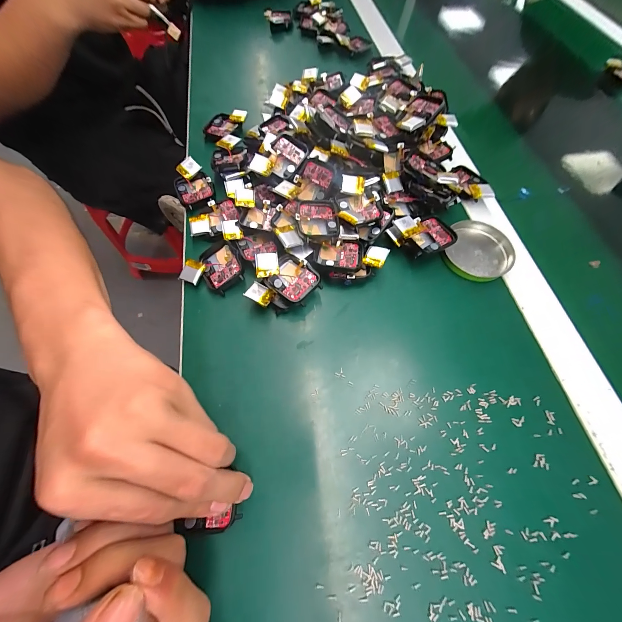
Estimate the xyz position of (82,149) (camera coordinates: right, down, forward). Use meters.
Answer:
(-0.430, -0.304, 0.509)

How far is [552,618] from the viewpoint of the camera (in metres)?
0.159

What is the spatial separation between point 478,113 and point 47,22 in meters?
1.338

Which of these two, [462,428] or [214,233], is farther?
[214,233]

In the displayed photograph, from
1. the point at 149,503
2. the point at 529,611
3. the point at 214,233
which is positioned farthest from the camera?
the point at 214,233

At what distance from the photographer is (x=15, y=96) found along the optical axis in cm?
42.8

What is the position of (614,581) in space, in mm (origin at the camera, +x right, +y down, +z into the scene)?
(186, 166, 165)

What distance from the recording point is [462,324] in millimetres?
238

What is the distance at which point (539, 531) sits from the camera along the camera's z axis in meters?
0.175

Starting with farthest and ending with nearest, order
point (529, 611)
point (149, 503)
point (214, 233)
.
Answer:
1. point (214, 233)
2. point (529, 611)
3. point (149, 503)

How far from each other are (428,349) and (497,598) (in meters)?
0.155

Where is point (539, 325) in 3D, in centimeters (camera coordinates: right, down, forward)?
(20.2, 1.3, 23.9)

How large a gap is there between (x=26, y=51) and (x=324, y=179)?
19.72 inches

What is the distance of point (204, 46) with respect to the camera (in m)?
0.460

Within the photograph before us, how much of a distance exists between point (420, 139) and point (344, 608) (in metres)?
0.385

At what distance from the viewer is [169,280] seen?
0.992m

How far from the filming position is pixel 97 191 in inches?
22.79

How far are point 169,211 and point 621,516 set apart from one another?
0.707 meters

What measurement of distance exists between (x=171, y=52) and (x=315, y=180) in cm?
59.8

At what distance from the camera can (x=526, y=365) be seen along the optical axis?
0.222 meters

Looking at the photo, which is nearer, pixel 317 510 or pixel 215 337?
pixel 317 510

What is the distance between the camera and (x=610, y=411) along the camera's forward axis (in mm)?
208

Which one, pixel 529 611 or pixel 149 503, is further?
pixel 529 611
